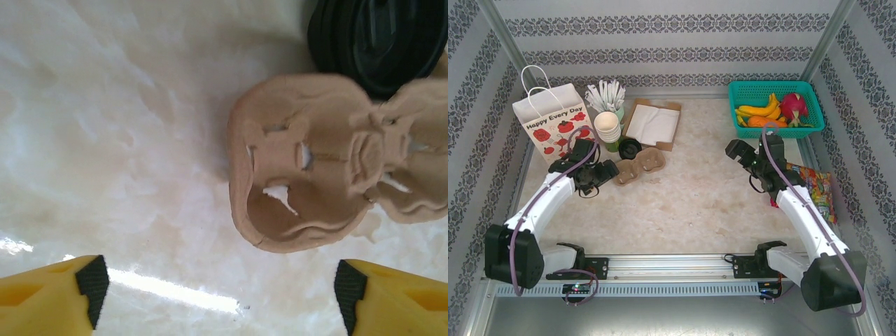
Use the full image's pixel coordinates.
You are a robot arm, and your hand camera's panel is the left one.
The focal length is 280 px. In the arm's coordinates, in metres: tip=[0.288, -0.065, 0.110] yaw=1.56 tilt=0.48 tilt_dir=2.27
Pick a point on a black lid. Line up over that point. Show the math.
Black lid: at (381, 42)
Going straight down, the gripper lands at: (168, 200)
Error right in the picture ≈ 0.145 m
Error up in the picture ≈ 0.108 m
Picture right, in the arm's axes = (cos(yaw), sin(yaw)) = (cos(1.56), sin(1.56)) = (0.011, 1.000)
Picture up, in the arm's axes = (-sin(yaw), cos(yaw)) = (-1.000, 0.011)
Move = error right * picture right + error up * picture up = 0.145 * (0.011, 1.000) + 0.108 * (-1.000, 0.011) = (-0.106, 0.146) m
Goal = tip + move = (0.288, -0.065) + (-0.106, 0.146) = (0.182, 0.081) m
Distance to move = sqrt((-0.106)^2 + 0.146^2) = 0.180 m
Lined up before moving (within 0.02 m)? 0.180 >= 0.02, so no
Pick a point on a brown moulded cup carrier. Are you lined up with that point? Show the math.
Brown moulded cup carrier: at (315, 175)
Going straight down, the gripper lands at: (168, 200)
Error right in the picture ≈ 0.112 m
Error up in the picture ≈ 0.012 m
Picture right, in the arm's axes = (cos(yaw), sin(yaw)) = (cos(1.56), sin(1.56)) = (0.011, 1.000)
Picture up, in the arm's axes = (-sin(yaw), cos(yaw)) = (-1.000, 0.011)
Move = error right * picture right + error up * picture up = 0.112 * (0.011, 1.000) + 0.012 * (-1.000, 0.011) = (-0.011, 0.112) m
Goal = tip + move = (0.288, -0.065) + (-0.011, 0.112) = (0.277, 0.047) m
Distance to move = sqrt((-0.011)^2 + 0.112^2) = 0.113 m
Lined up (within 0.02 m)? 0.113 >= 0.02, so no
